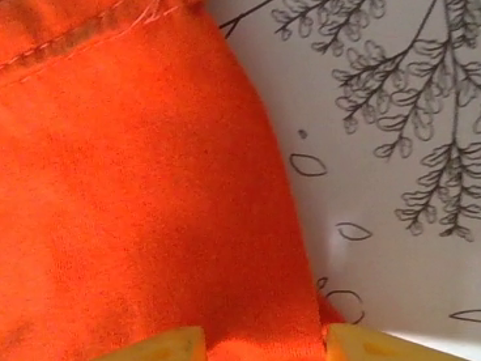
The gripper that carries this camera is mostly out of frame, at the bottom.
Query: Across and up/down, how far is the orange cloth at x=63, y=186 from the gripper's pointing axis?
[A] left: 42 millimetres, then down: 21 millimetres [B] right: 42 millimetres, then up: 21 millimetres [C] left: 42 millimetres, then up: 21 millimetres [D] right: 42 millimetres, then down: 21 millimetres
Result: C
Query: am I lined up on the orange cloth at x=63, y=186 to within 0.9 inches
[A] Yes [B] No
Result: B
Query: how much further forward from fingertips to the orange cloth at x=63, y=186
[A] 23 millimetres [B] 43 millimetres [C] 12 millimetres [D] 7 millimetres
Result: A
